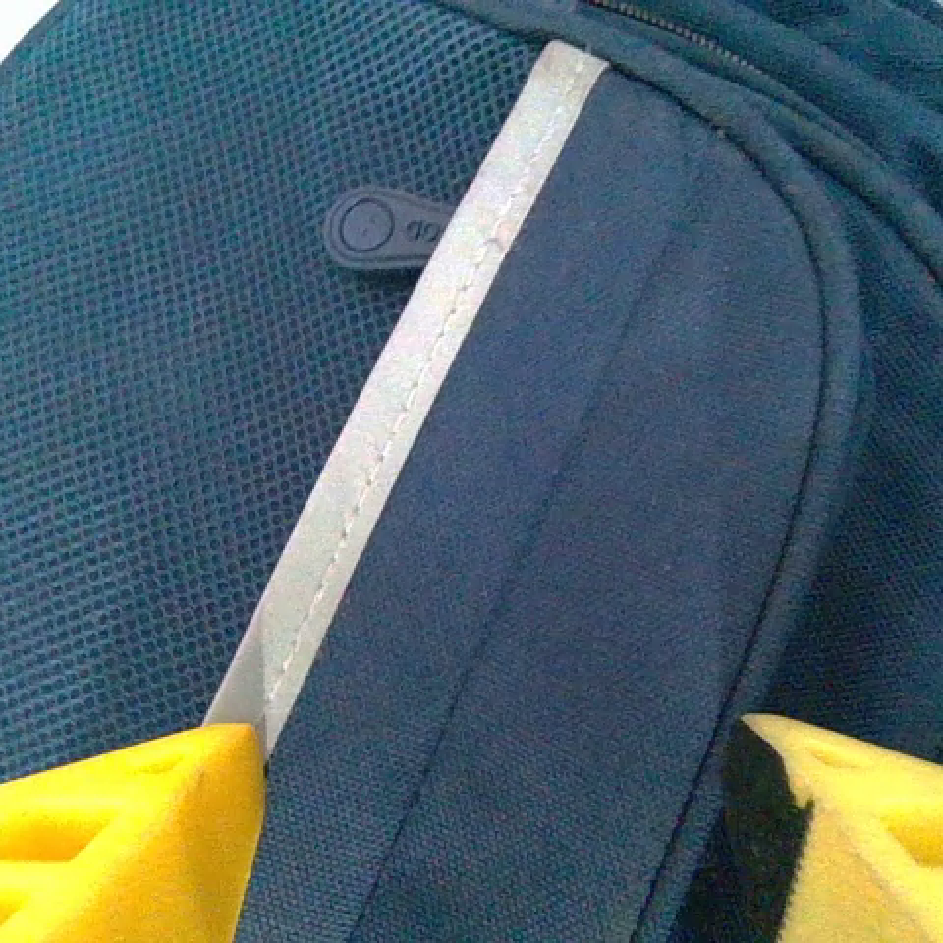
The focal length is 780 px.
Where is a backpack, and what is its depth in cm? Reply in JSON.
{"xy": [729, 431], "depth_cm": 10.7}
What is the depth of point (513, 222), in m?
0.103
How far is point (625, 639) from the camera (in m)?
0.104
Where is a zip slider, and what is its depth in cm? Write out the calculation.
Pixel: (376, 230)
Edges: (328, 214), (433, 249)
Size in pixels = √((433 - 328)² + (249 - 214)²) = 111 px
Actual size ≈ 1.5 cm
Depth = focal length · actual size / size in pixels = 780 · 1.5 / 111 = 10.5 cm
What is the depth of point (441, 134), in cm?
10.3
